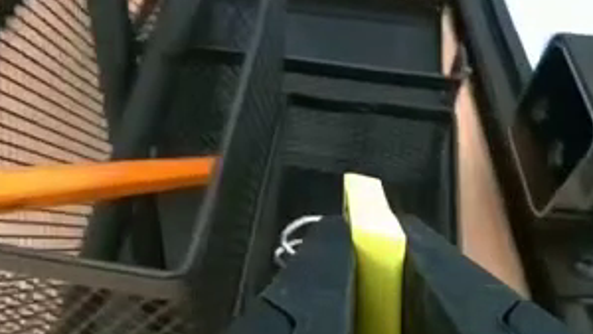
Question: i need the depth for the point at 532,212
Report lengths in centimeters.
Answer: 20.6 centimeters

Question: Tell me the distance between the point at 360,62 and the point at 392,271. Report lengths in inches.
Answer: 7.6 inches

